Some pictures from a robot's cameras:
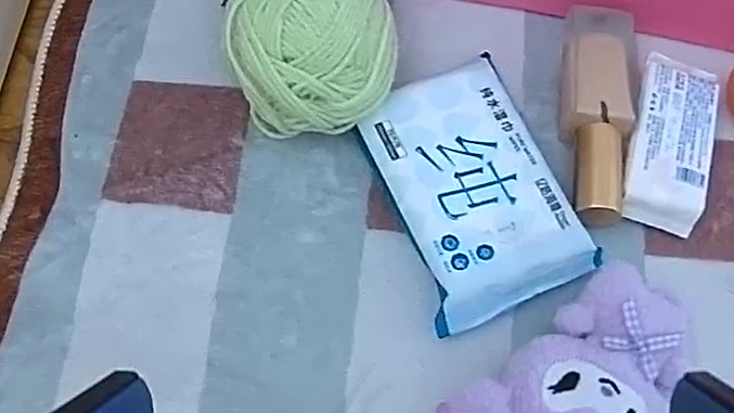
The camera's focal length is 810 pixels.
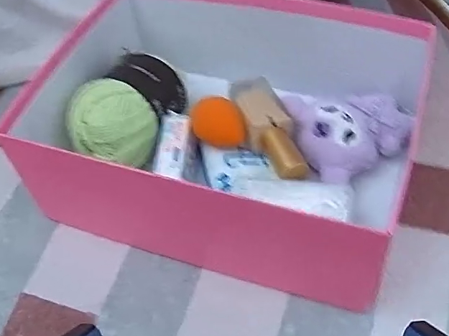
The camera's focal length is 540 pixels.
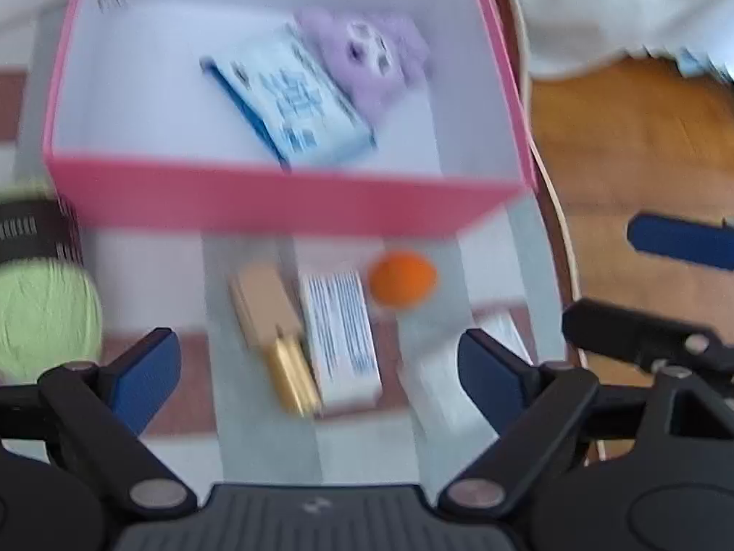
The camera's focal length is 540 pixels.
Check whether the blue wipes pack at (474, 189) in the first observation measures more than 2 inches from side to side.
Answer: yes
